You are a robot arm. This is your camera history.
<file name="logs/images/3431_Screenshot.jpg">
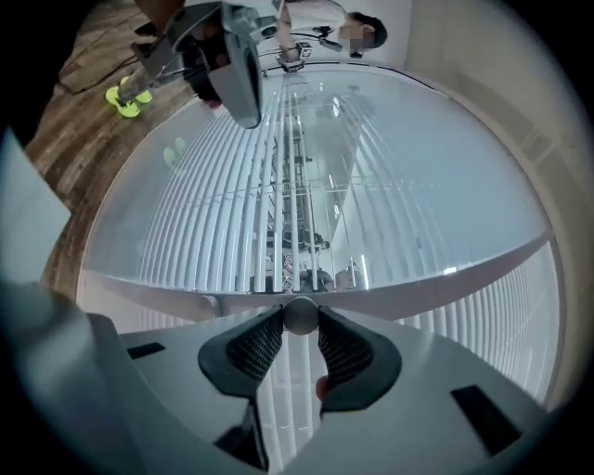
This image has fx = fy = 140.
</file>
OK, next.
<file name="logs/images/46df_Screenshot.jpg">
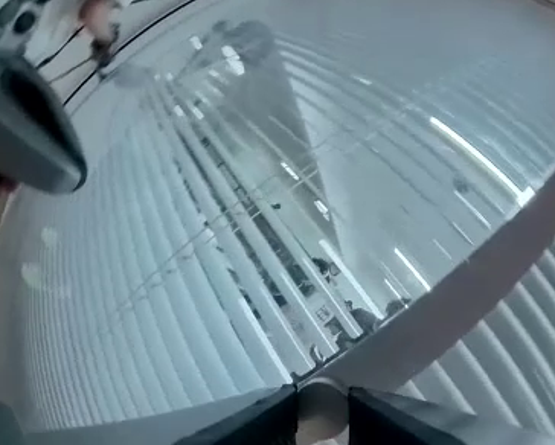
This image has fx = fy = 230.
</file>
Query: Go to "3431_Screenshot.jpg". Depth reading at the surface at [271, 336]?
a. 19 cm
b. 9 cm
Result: b.
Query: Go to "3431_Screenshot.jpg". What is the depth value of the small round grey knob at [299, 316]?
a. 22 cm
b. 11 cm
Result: b.
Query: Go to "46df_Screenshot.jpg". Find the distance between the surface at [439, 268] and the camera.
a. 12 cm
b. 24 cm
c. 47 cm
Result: a.
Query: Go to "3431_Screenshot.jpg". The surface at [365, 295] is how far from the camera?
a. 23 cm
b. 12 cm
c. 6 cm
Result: b.
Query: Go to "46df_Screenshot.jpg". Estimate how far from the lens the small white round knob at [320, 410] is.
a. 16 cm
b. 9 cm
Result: b.
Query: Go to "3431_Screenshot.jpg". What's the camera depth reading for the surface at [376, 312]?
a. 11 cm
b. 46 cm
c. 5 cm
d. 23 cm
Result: a.
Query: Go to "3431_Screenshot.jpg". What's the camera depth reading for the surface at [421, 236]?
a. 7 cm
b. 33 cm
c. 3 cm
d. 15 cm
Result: d.
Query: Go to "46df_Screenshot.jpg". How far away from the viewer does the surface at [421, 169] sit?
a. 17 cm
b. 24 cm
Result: a.
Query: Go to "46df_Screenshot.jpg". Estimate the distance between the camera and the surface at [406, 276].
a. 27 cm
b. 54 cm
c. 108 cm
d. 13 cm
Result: d.
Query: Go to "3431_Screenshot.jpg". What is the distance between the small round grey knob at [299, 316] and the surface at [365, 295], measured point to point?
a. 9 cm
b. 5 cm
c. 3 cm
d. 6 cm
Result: d.
